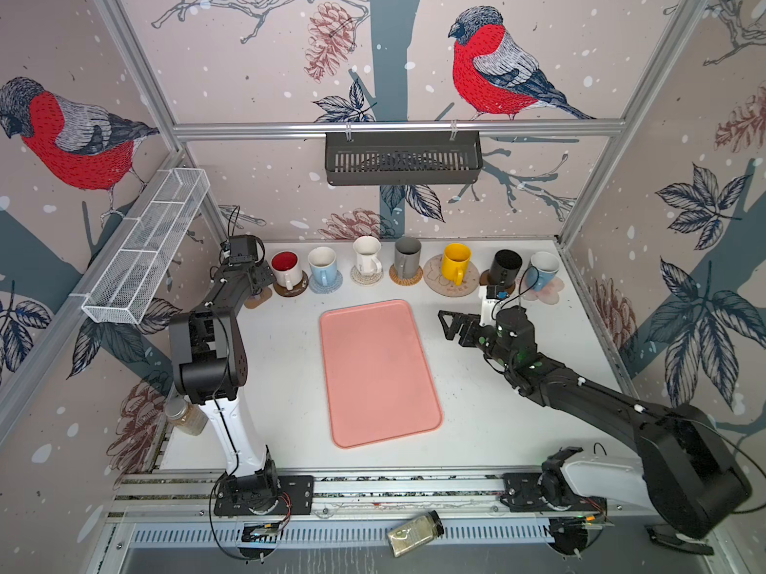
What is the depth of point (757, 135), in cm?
61.0
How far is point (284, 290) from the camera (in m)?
1.07
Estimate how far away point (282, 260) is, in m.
1.06
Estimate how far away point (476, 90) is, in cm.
90.7
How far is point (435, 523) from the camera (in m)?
0.68
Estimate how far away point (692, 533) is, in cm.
41.7
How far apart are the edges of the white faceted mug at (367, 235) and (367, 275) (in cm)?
12.2
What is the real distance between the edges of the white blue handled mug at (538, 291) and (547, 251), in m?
0.13
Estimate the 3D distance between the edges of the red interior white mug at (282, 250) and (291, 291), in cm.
13.2
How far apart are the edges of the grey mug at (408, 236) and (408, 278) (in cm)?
13.0
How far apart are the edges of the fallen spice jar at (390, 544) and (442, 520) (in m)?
0.11
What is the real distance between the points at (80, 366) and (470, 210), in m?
1.09
